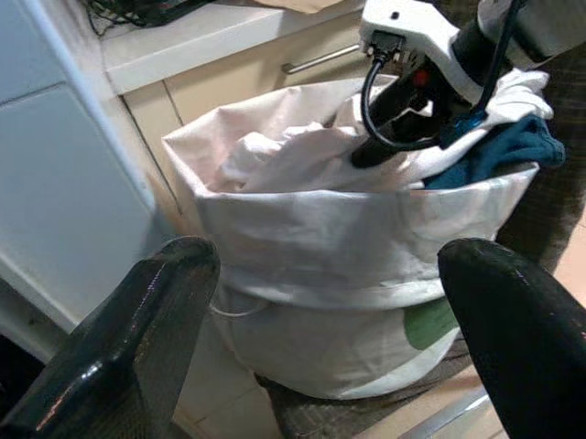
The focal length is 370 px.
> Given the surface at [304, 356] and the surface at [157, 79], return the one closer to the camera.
surface at [304, 356]
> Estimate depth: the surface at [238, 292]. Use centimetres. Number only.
36.3
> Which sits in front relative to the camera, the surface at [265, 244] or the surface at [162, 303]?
surface at [162, 303]
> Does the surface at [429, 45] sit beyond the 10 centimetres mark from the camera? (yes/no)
yes
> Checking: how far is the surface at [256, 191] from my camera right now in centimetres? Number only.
34.3
